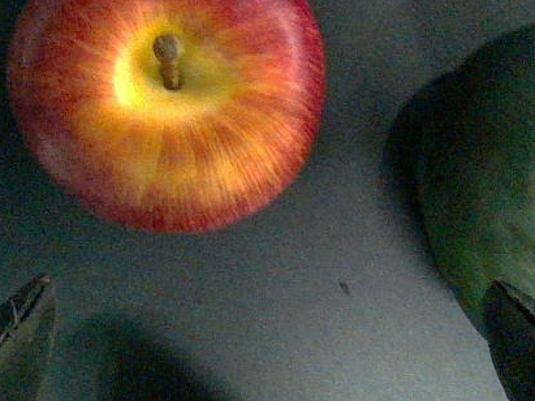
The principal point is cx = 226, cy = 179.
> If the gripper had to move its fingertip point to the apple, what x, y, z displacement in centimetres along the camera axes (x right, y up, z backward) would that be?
-2.3, 4.7, -2.2
